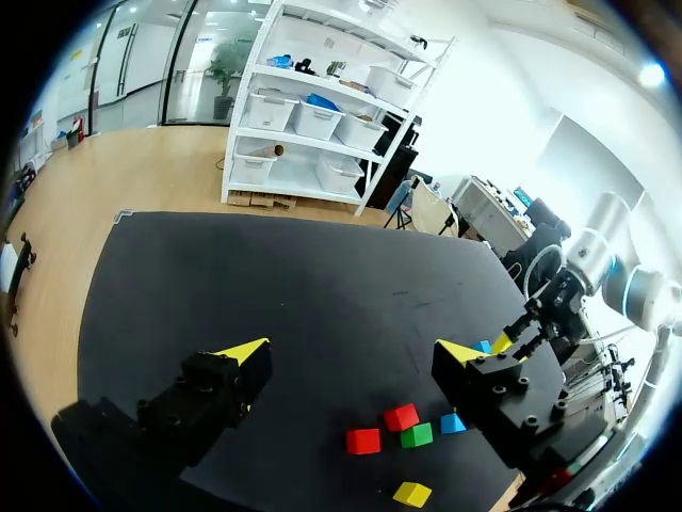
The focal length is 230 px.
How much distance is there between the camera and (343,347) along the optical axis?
0.967 ft

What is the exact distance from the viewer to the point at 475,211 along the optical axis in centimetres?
305.7

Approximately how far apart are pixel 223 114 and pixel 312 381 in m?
3.298

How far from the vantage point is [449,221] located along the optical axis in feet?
4.152

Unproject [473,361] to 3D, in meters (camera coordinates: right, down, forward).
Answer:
(0.047, 0.038, 0.071)

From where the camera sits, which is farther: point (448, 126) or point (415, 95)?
point (448, 126)

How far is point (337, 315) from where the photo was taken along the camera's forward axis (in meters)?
0.327

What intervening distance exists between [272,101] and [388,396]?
142.7 cm

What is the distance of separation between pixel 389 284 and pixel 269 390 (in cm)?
28.4

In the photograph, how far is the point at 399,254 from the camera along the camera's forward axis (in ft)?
1.628

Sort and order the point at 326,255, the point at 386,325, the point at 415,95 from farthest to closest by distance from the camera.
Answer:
the point at 415,95 → the point at 326,255 → the point at 386,325

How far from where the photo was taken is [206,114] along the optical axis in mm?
2053

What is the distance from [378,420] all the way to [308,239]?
0.323 metres

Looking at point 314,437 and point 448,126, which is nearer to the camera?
point 314,437

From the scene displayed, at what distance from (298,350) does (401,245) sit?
352mm

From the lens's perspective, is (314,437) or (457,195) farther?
(457,195)

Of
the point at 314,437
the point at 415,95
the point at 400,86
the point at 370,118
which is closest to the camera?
the point at 314,437

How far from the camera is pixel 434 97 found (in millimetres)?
1893

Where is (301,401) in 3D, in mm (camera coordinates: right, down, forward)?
(-59, 165, 221)

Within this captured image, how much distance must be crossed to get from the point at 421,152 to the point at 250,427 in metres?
2.860

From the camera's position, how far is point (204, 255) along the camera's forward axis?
290mm

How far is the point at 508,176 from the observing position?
112.37 inches

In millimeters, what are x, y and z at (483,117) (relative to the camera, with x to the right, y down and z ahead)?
(1723, -1863, 2112)
